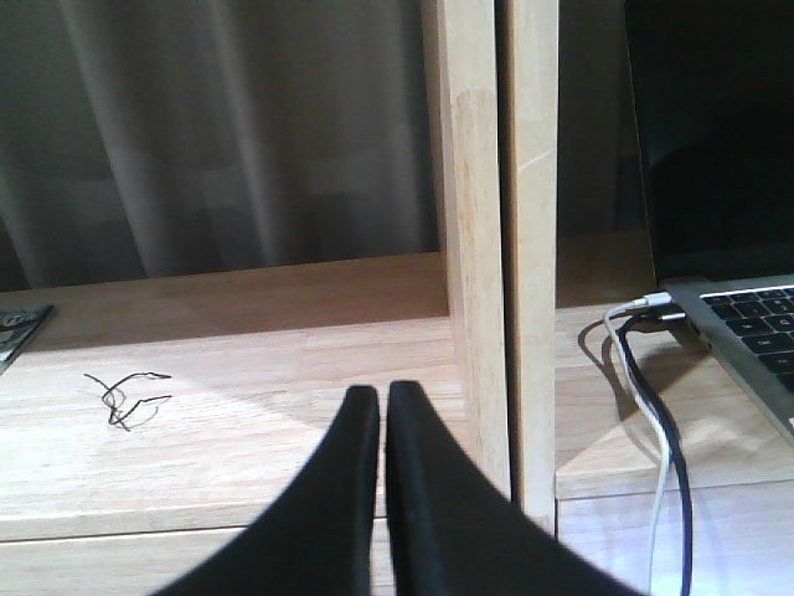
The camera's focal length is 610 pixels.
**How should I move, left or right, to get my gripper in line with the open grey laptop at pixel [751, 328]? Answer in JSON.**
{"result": "right"}

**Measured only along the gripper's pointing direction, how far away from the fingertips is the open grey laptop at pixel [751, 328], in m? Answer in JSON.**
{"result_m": 0.255}

